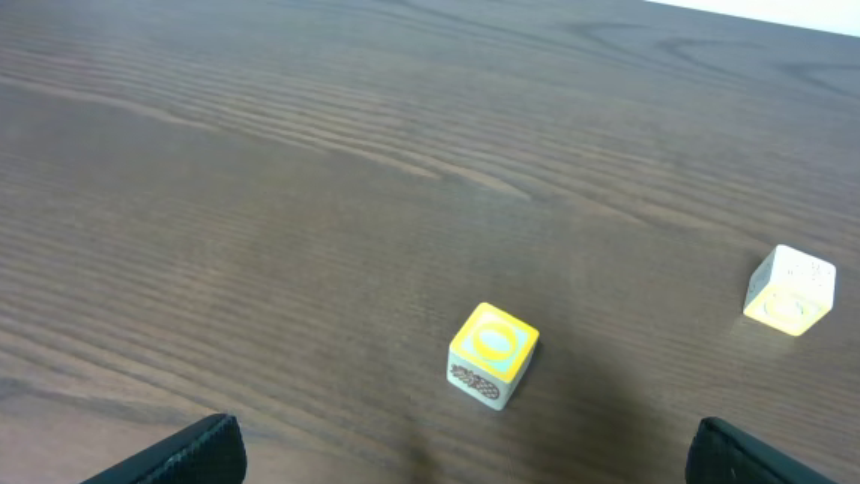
- lateral correction for the block located at [493, 343]: 14 mm to the right.
- TCP advance needed to reach the block located at [493, 343]: 101 mm.
